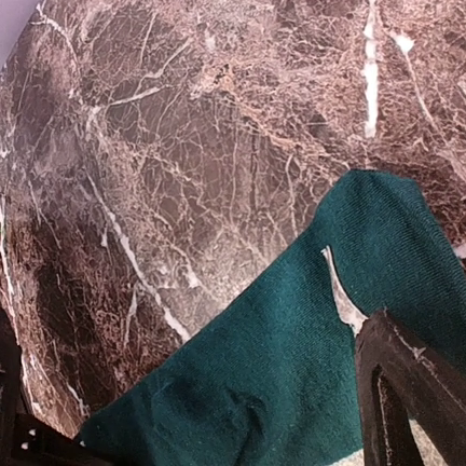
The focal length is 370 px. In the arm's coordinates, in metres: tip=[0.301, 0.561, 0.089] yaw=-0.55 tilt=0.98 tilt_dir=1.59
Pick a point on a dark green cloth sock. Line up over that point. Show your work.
Dark green cloth sock: pixel (257, 391)
Going straight down, the gripper lands at: (296, 313)
Gap right in the picture: about -0.019 m
Gap up in the picture: about -0.034 m
Picture right, in the arm's axes = (cos(yaw), sin(yaw)) = (cos(-0.55), sin(-0.55)) = (0.853, -0.523)
Picture up, in the arm's axes = (-sin(yaw), cos(yaw)) = (0.523, 0.853)
Move = gap right * picture right + gap up * picture up = -0.019 * (0.853, -0.523) + (-0.034) * (0.523, 0.853) = (-0.034, -0.019) m
Goal = tip + move = (0.301, 0.561) + (-0.034, -0.019) = (0.267, 0.542) m
Distance to move = sqrt((-0.034)^2 + (-0.019)^2) = 0.039 m
Lined up before moving (within 0.02 m)? 0.039 >= 0.02, so no
